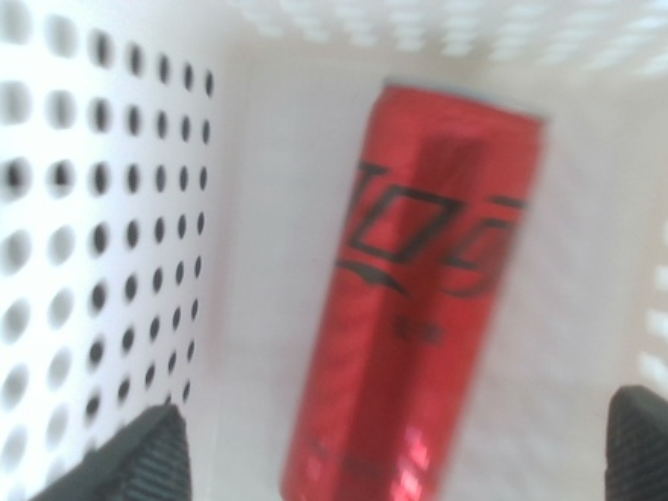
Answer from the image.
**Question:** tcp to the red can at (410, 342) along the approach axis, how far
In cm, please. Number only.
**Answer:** 9.1

